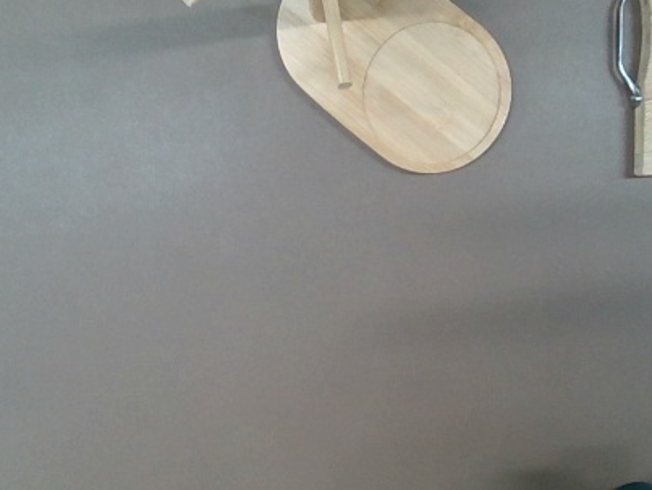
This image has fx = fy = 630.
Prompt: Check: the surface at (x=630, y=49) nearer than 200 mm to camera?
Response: no

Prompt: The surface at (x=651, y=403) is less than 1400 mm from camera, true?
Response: yes

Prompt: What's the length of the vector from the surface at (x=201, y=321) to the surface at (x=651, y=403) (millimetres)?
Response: 441

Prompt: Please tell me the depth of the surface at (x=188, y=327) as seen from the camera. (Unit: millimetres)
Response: 586

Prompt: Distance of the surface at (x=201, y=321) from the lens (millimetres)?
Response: 585

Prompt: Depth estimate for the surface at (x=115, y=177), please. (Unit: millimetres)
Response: 571

